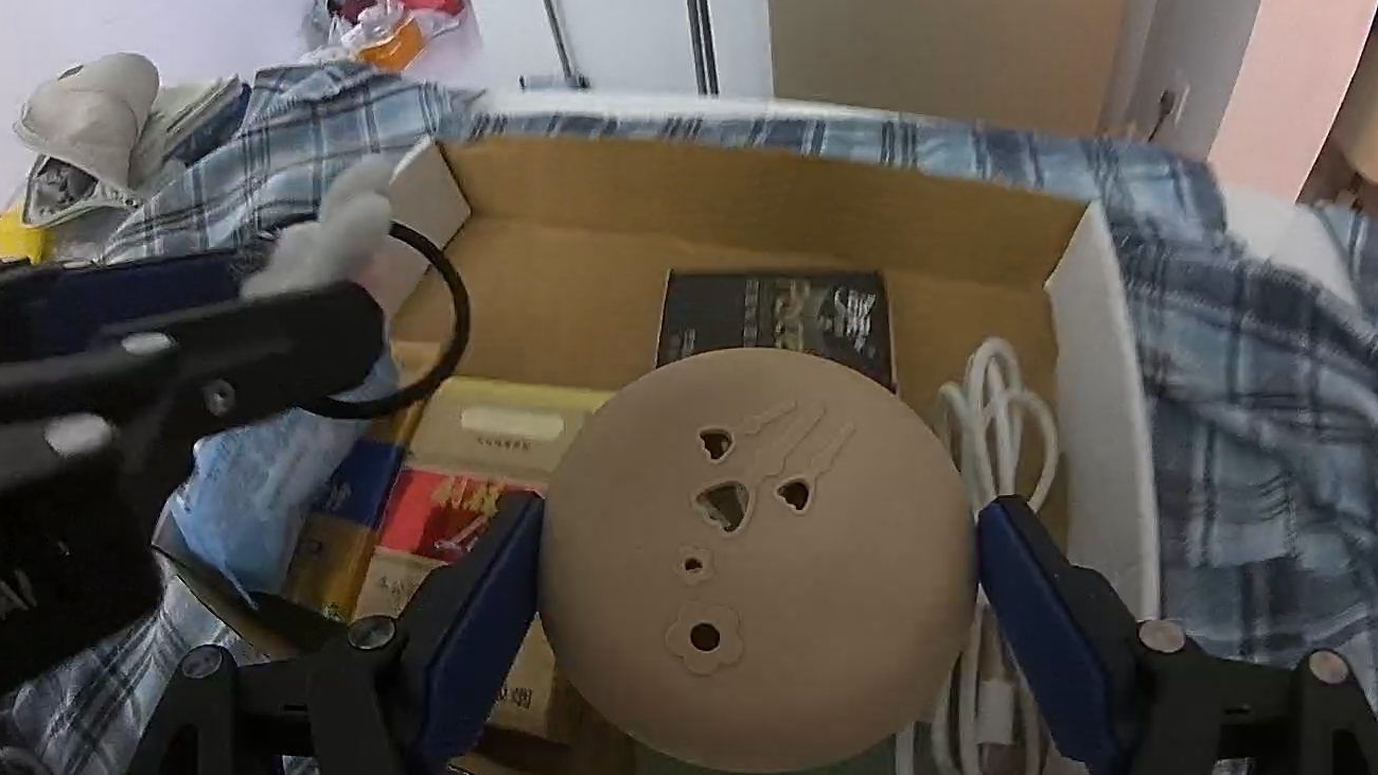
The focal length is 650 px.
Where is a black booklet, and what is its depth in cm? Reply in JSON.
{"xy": [780, 309], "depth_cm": 18.0}
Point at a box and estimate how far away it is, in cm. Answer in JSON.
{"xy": [1091, 299], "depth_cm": 16.8}
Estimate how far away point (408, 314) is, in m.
0.22
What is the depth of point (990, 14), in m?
0.79
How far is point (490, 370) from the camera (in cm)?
19.8
